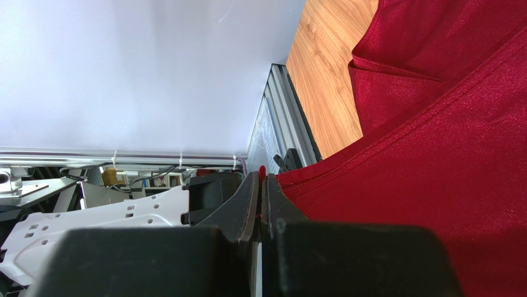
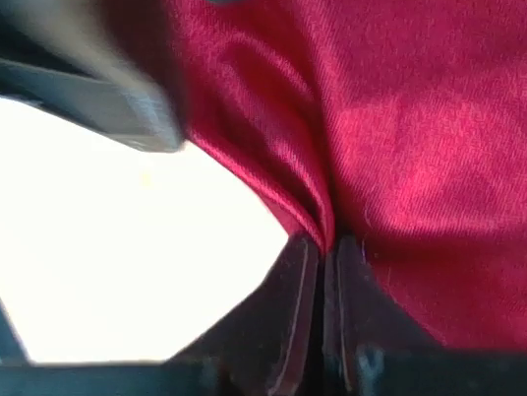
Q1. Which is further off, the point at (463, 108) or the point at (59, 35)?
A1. point at (463, 108)

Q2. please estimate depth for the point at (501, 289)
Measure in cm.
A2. 14.3

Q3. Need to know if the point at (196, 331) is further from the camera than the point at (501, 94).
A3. Yep.

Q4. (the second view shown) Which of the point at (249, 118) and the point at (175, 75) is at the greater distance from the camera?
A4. point at (249, 118)

